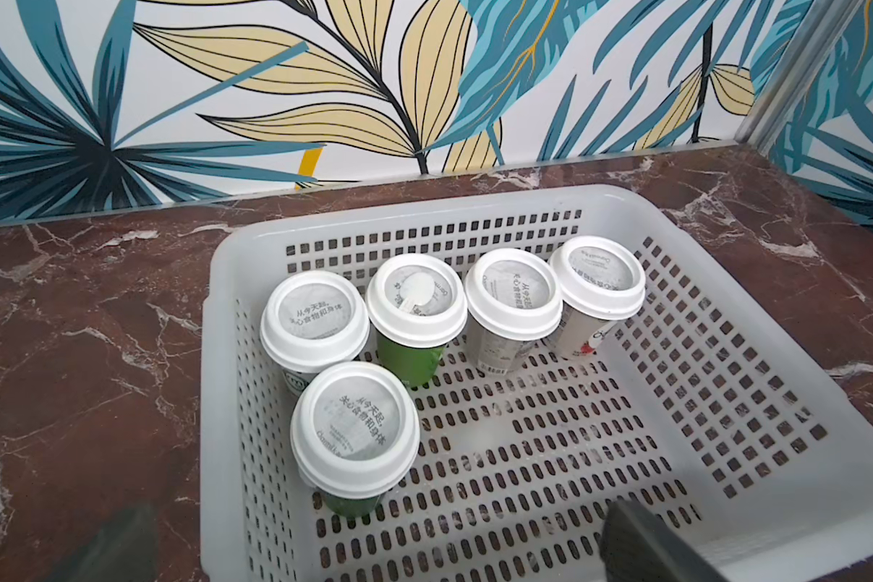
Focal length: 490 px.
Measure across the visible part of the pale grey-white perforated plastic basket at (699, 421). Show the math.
Physical span ≈ 35.6 cm
Edge pixels: (202, 472), (847, 400)
Span in the image = sqrt((847 - 202)^2 + (472 - 400)^2) = 649 px
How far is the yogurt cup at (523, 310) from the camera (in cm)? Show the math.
Physical span ≈ 6.2 cm
Edge pixels: (469, 312), (561, 310)
Span in the image = sqrt((561 - 469)^2 + (312 - 310)^2) = 92 px
Depth = focal length * physical span / span in the image = 490 * 6.2 / 92 = 33.0 cm
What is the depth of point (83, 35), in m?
0.430
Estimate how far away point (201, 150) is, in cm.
52.4
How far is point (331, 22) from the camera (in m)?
0.485
